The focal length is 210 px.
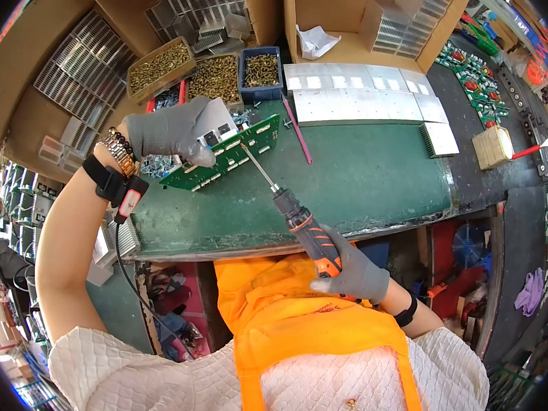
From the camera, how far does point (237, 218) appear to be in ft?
1.332

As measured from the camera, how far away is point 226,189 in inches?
16.39

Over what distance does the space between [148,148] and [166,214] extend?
23.0cm

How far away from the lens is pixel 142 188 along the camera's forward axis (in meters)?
0.251

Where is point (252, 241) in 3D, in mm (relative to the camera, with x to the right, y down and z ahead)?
(-40, 68, 398)

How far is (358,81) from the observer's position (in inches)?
15.89

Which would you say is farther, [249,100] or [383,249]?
[383,249]

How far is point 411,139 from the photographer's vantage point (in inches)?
16.17

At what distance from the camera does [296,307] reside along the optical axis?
33.1cm

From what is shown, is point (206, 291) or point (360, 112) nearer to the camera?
point (360, 112)

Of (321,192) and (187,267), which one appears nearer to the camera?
(321,192)

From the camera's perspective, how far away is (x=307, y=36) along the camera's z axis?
1.454 ft

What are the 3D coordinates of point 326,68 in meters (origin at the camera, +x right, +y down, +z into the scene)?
(0.126, -0.327, 0.415)

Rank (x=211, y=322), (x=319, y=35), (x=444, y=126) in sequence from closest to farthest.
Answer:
(x=444, y=126) < (x=319, y=35) < (x=211, y=322)

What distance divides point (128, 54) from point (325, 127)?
639mm

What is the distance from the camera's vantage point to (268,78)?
42.3cm

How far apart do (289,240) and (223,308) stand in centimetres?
28.0

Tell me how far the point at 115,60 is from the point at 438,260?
4.828ft

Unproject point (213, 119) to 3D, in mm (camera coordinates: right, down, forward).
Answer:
(-90, -127, 284)

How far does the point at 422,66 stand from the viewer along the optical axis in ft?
1.338

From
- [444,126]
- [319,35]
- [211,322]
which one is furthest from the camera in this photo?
[211,322]

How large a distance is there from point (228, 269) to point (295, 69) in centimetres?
51.6

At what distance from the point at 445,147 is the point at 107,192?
0.651m
